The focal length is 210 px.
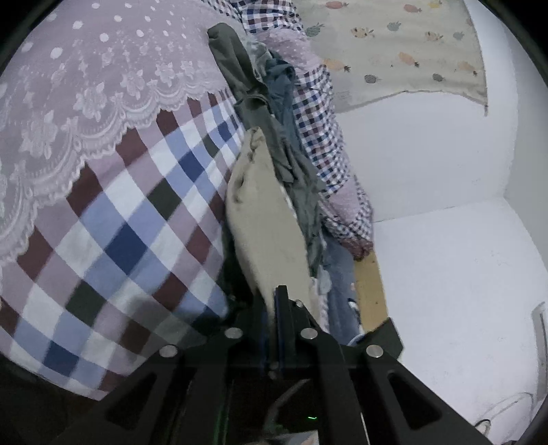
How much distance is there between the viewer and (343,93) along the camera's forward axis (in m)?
1.025

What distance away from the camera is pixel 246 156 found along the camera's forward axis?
262mm

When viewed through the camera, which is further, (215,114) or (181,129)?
(215,114)

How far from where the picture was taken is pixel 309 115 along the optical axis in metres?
0.760

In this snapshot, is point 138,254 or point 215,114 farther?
point 215,114

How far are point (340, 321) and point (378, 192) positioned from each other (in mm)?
1125

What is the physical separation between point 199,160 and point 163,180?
5.2 cm

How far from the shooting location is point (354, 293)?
1.171m

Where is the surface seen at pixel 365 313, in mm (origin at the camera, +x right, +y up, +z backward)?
(639, -503, -1232)

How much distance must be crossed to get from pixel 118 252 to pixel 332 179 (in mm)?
1032

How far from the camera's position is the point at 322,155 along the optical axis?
901 millimetres

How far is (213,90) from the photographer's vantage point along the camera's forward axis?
0.663ft

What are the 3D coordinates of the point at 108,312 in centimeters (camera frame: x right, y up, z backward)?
(-8.6, -4.0, -8.3)

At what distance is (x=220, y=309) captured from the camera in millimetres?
161

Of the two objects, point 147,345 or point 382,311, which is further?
point 382,311

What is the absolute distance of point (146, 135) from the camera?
115 millimetres

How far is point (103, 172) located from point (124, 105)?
48 mm
